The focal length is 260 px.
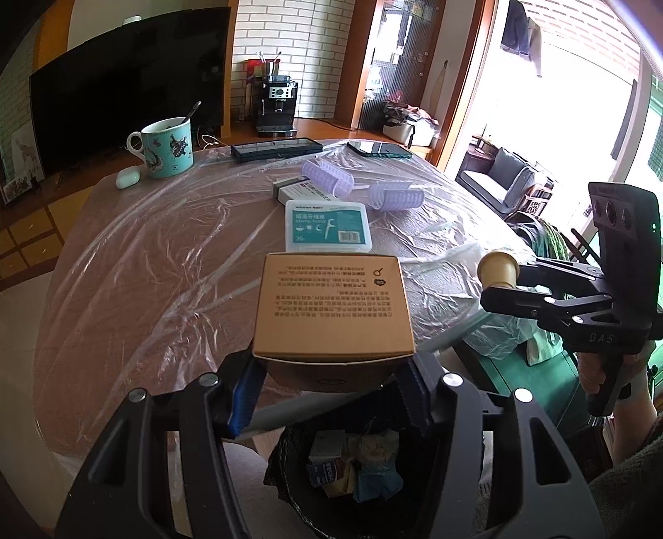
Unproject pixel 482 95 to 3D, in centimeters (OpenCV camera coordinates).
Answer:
(110.1, -125.3, 124.7)

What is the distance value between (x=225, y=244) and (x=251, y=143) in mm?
265

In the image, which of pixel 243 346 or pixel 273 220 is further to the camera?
pixel 273 220

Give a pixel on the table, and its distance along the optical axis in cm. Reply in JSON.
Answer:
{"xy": [145, 269], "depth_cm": 20.0}

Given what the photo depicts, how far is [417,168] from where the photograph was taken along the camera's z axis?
47.0cm

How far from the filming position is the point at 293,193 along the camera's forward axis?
0.29 metres

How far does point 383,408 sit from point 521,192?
2.14m

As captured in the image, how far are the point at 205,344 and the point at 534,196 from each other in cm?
247.6

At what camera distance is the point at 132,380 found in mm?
130

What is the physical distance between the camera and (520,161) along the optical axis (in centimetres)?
183.0

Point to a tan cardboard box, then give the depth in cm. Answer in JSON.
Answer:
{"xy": [334, 308], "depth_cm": 9.0}

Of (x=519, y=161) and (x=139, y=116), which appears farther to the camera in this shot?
(x=519, y=161)

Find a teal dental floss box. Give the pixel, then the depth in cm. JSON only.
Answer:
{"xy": [327, 225], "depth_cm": 23.2}

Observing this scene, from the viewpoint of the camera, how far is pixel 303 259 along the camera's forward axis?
10.2 centimetres

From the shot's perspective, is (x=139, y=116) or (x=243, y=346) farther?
(x=139, y=116)

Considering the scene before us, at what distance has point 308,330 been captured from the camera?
8.4cm

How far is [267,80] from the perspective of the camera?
3.453 feet

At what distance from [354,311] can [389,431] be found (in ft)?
1.22

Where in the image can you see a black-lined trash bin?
[298, 489]

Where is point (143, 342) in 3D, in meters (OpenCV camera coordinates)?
(-0.143, 0.055, 0.152)

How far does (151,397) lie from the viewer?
0.06 metres
